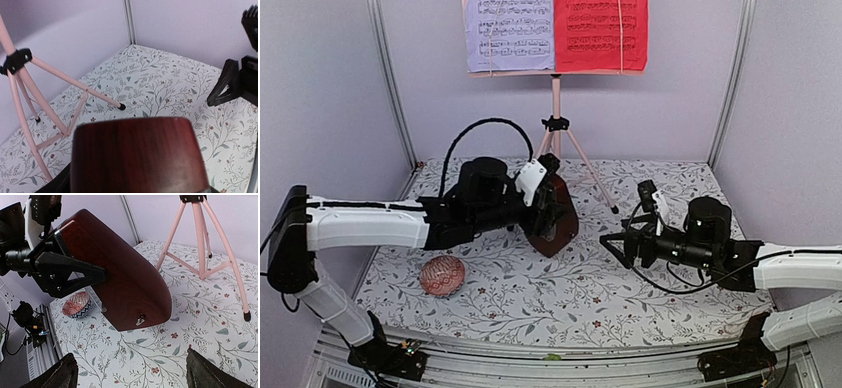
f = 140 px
Question: How big is the gap between the gripper tips and the small metal key at (140,320)? Tell me briefly.
Answer: The small metal key at (140,320) is located 119 millimeters from the end effector's fingertips.

Question: How big is the gap between the gripper tips and the metronome at (121,279)? Tell me briefly.
Answer: The metronome at (121,279) is located 98 millimeters from the end effector's fingertips.

